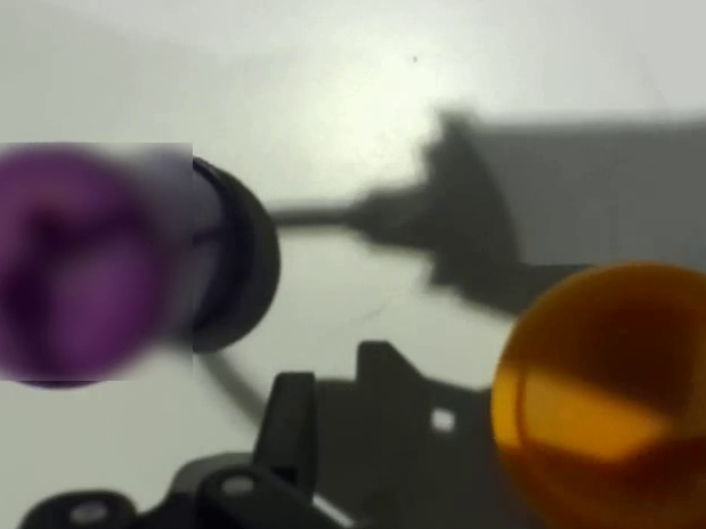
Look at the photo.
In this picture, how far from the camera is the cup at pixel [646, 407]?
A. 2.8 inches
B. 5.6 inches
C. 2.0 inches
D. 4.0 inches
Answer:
B
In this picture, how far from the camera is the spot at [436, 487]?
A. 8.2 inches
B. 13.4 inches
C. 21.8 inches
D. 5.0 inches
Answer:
A
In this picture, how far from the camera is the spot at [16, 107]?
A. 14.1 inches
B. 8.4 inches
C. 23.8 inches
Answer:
B
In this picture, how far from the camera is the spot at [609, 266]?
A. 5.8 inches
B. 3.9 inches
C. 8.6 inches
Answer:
A
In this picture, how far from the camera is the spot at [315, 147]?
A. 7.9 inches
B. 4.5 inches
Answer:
A
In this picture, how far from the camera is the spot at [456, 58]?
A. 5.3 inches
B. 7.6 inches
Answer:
B
